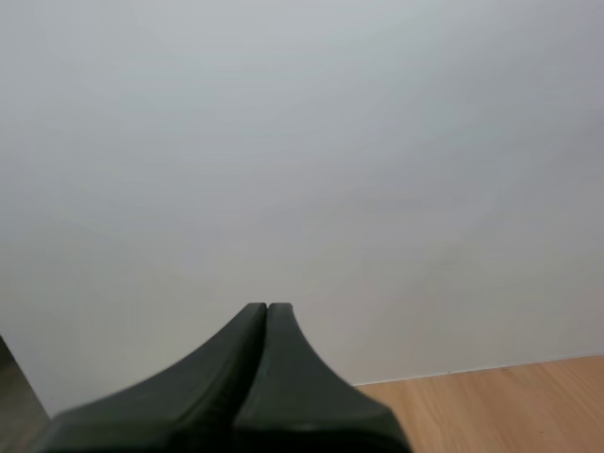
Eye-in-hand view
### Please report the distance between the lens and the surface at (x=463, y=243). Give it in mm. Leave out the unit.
439

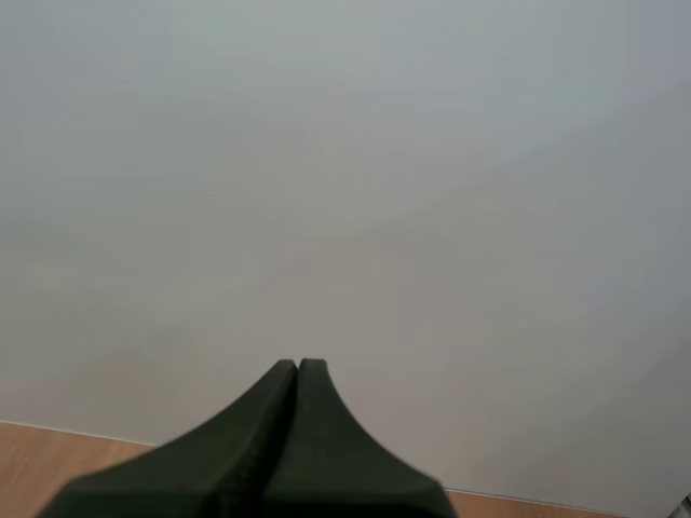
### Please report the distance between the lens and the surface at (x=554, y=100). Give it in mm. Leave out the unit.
274

